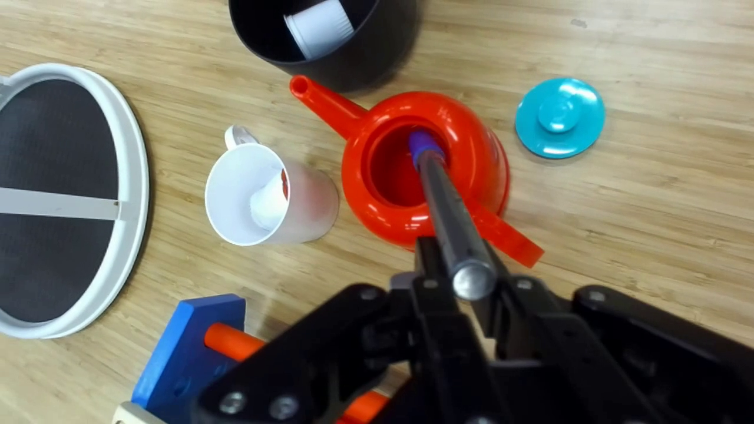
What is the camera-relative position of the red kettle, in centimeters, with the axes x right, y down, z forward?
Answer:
(0.4, -1.4, 27.4)
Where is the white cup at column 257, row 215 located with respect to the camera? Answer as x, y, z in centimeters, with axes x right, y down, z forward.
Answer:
(-9.2, 0.1, 33.4)
